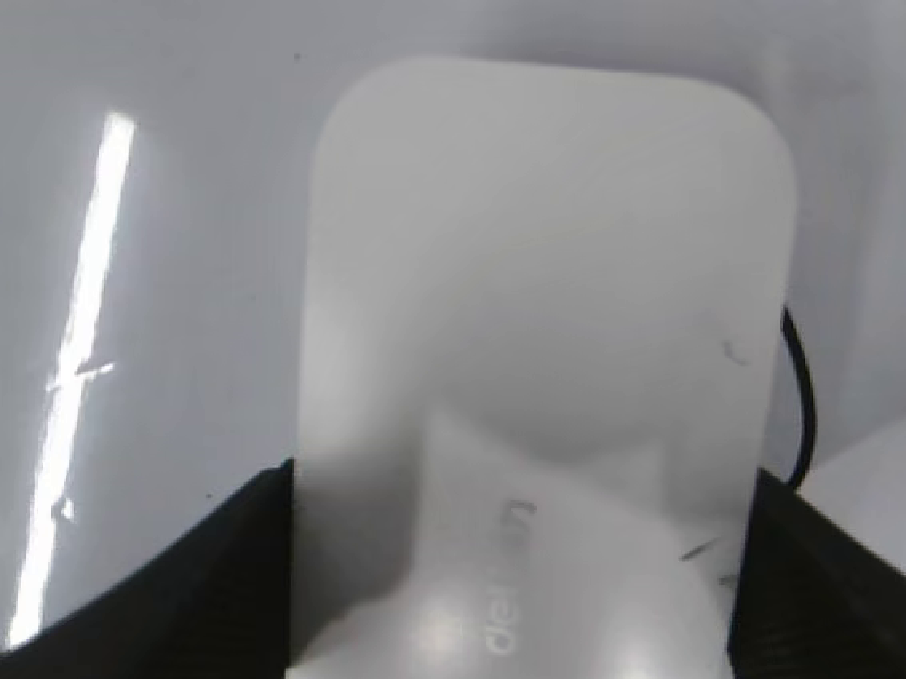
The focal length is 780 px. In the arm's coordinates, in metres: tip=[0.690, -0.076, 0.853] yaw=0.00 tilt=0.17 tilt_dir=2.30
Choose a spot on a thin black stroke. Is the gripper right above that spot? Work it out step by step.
Thin black stroke: at (807, 406)
Going straight down, the gripper lands at: (507, 518)
Offset right in the picture ≈ 0.047 m
Offset up in the picture ≈ 0.014 m
Picture right, in the arm's axes = (cos(yaw), sin(yaw)) = (cos(0.00), sin(0.00)) = (1.000, 0.000)
Picture up, in the arm's axes = (-sin(yaw), cos(yaw)) = (0.000, 1.000)
Move = offset right × picture right + offset up × picture up = 0.047 × (1.000, 0.000) + 0.014 × (0.000, 1.000) = (0.047, 0.014) m
New position = tip + move = (0.690, -0.076) + (0.047, 0.014) = (0.737, -0.062) m
Distance to move = √(0.047² + 0.014²) = 0.049 m
Lined up (within 0.02 m)? 0.049 ≥ 0.02, so no
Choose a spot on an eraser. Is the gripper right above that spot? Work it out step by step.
Eraser: at (537, 400)
Going straight down, the gripper lands at: (507, 518)
Offset right in the picture ≈ 0.005 m
Offset up in the picture ≈ 0.025 m
Picture right, in the arm's axes = (cos(yaw), sin(yaw)) = (cos(0.00), sin(0.00)) = (1.000, 0.000)
Picture up, in the arm's axes = (-sin(yaw), cos(yaw)) = (0.000, 1.000)
Move = offset right × picture right + offset up × picture up = 0.005 × (1.000, 0.000) + 0.025 × (0.000, 1.000) = (0.005, 0.025) m
New position = tip + move = (0.690, -0.076) + (0.005, 0.025) = (0.695, -0.051) m
Distance to move = √(0.005² + 0.025²) = 0.025 m
Lined up (within 0.02 m)? 0.025 ≥ 0.02, so no
